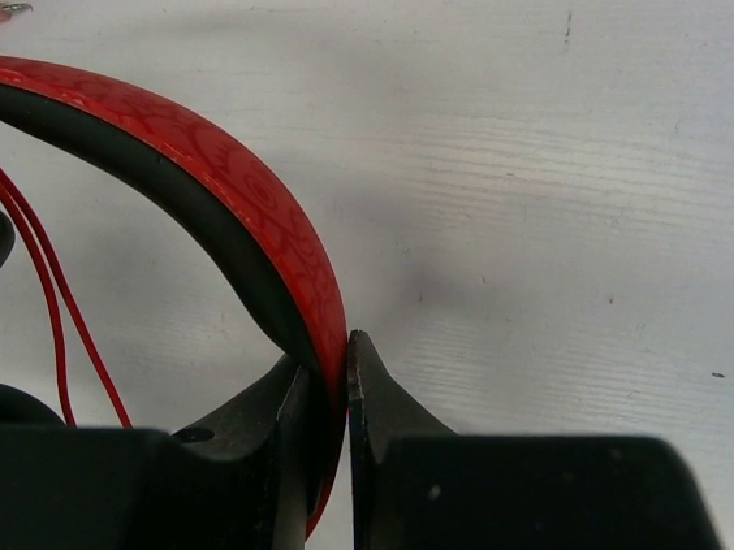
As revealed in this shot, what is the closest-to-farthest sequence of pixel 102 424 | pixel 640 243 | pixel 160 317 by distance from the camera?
pixel 640 243
pixel 160 317
pixel 102 424

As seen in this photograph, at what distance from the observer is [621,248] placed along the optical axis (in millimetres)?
215

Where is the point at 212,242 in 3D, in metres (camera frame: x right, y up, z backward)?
(-0.032, 0.007, -0.105)

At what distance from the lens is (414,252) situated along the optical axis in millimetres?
240

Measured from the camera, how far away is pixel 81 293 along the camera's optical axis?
0.978 feet

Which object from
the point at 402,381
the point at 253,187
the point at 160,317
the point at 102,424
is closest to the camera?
the point at 253,187

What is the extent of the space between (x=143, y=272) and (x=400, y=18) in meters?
0.188

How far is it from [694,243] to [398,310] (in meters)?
0.127

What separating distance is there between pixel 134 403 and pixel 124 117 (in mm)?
244

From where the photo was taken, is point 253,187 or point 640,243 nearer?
point 253,187

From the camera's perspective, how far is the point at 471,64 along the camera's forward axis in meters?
0.222

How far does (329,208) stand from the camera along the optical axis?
0.248 m

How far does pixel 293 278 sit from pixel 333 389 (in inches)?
1.11

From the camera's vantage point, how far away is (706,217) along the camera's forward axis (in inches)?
8.07

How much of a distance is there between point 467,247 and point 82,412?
25.5 cm

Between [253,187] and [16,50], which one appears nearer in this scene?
[253,187]

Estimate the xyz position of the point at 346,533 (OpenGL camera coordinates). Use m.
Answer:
(-0.011, -0.139, -0.268)

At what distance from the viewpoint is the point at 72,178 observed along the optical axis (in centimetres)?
28.9

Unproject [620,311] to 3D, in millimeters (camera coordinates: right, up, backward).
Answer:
(108, -16, -218)

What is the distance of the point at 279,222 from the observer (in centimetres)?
10.8

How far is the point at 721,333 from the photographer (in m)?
0.208

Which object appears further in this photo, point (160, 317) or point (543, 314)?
point (160, 317)
